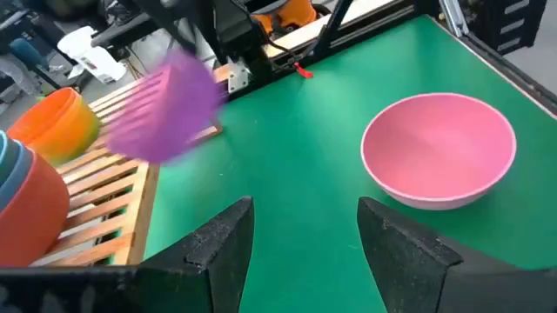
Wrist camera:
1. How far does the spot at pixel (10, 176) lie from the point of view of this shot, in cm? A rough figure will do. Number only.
25
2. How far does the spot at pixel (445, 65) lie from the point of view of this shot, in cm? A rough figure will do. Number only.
46
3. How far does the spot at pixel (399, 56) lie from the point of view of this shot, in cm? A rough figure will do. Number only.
52
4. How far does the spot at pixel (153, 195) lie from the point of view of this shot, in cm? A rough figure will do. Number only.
31
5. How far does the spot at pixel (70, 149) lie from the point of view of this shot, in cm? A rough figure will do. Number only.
39
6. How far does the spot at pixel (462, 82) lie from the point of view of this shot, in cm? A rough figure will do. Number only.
43
